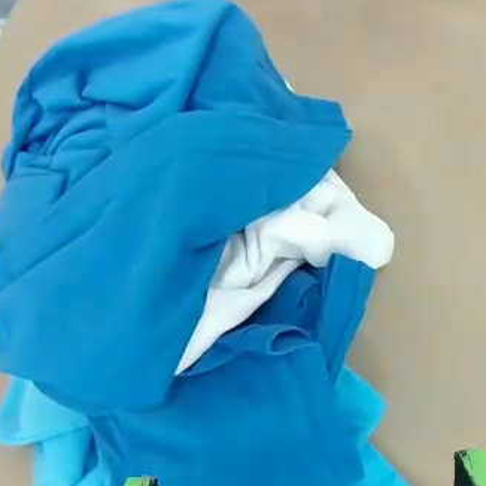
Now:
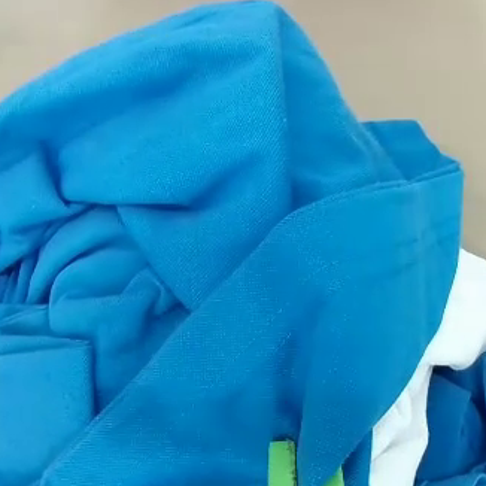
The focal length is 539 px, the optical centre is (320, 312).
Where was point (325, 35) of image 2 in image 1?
[307, 41]
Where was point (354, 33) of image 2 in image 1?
[328, 43]
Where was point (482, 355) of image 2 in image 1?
[331, 256]
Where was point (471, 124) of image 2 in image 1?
[401, 120]
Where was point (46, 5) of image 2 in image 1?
out of view
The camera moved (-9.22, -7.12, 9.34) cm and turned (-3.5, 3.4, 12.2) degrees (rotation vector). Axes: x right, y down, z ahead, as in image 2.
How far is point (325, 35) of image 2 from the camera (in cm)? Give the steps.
Same point in image 1: (307, 41)
Lens distortion: too large to triangulate
Depth by eye ≈ 31.8 cm
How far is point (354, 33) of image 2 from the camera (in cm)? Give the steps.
Same point in image 1: (328, 43)
Lens distortion: too large to triangulate
Depth by eye ≈ 32.0 cm
